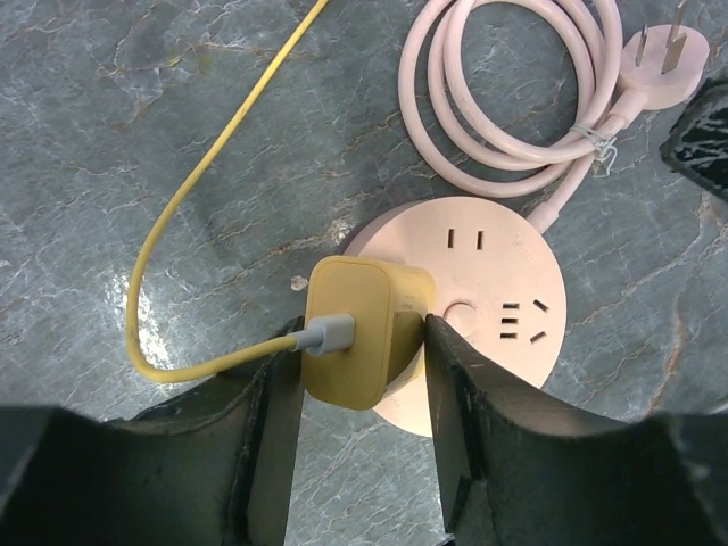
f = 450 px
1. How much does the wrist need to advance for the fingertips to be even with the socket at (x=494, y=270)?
3.7 centimeters
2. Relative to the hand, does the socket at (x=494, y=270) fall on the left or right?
right
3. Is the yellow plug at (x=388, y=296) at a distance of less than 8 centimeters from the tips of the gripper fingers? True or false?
true
